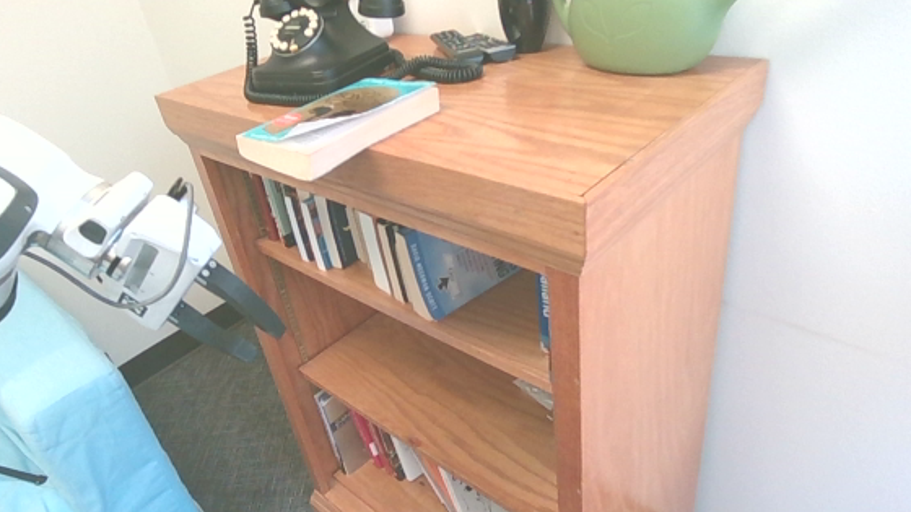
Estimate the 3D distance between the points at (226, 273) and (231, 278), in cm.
0.7
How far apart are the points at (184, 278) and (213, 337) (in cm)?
10.9
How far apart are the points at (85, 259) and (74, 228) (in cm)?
3.1
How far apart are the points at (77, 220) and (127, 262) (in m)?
0.06
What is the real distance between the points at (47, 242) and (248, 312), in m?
0.20
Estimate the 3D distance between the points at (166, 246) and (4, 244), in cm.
12.7
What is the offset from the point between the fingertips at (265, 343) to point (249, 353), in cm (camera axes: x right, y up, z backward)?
-2.5, -1.4, -2.8
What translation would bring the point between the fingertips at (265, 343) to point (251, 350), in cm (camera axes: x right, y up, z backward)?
-2.4, -1.1, -3.1
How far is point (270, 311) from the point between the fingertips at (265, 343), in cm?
5.5
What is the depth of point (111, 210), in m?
0.55
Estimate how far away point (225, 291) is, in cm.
60.9
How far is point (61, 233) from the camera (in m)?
0.58
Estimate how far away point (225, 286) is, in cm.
61.1
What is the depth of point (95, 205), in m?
0.59
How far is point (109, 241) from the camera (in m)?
0.57
